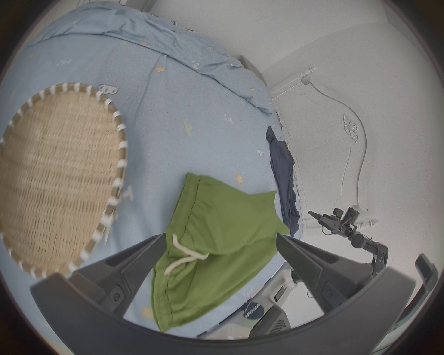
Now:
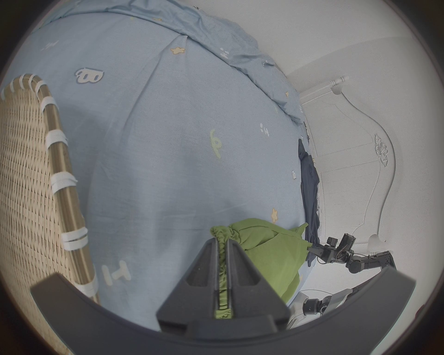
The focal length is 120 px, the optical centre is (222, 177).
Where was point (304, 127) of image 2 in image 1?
[277, 117]
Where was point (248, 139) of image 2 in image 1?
[213, 125]
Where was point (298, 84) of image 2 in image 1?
[272, 79]
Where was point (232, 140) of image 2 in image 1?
[199, 126]
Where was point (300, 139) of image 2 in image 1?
[270, 127]
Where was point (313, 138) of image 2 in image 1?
[286, 125]
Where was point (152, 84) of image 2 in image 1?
[147, 94]
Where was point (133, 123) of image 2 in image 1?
[139, 116]
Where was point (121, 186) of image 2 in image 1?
[135, 147]
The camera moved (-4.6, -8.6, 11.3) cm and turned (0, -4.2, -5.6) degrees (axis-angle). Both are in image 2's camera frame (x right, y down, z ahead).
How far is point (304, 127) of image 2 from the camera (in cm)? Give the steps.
In image 1: (277, 117)
Lens distortion: too large to triangulate
Depth ≈ 82.3 cm
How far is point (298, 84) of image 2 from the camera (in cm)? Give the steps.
In image 1: (272, 79)
Lens distortion: too large to triangulate
Depth ≈ 100.5 cm
